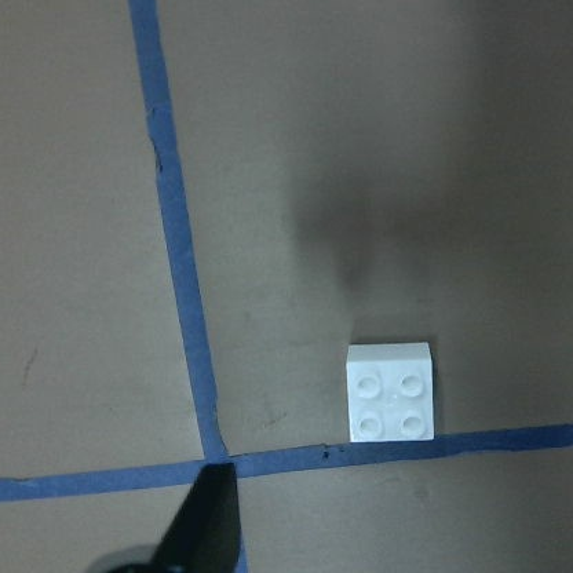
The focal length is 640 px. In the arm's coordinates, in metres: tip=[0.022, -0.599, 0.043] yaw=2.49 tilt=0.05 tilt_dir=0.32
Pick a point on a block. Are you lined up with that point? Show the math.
Block: pixel (389, 373)
Where the gripper would land: (421, 393)
Error right in the image ≈ -0.010 m
Error up in the image ≈ 0.007 m
Image right, in the arm's axes = (cos(yaw), sin(yaw)) = (cos(2.49), sin(2.49)) = (-0.795, 0.606)
Image up, in the arm's axes = (-sin(yaw), cos(yaw)) = (-0.606, -0.795)
Move = error right × image right + error up × image up = -0.010 × (-0.795, 0.606) + 0.007 × (-0.606, -0.795) = (0.004, -0.012) m
New position = tip + move = (0.022, -0.599) + (0.004, -0.012) = (0.026, -0.611) m
Distance to move = √(0.004² + (-0.012)²) = 0.013 m
Lined up (within 0.02 m)? 0.013 < 0.02, so yes
